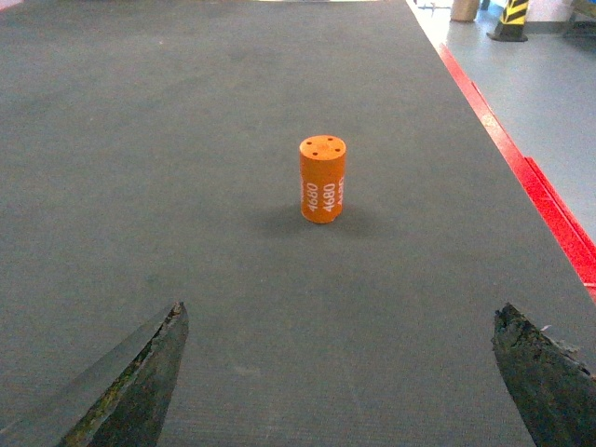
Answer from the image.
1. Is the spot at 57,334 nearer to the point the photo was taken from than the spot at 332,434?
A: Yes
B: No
B
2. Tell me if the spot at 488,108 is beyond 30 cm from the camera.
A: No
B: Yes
B
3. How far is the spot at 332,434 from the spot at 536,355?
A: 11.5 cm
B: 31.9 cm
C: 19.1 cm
C
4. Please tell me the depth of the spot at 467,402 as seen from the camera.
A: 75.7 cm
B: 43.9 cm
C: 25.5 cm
C
